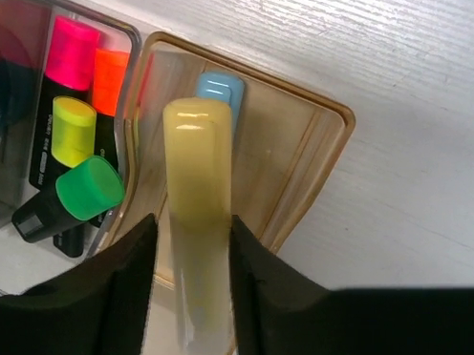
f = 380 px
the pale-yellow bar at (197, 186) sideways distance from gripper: 0.2 centimeters to the right
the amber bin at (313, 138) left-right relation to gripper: Right
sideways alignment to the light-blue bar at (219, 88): 1.1 centimeters to the right
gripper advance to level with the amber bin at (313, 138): 5.8 centimeters
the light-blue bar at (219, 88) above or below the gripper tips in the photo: Above
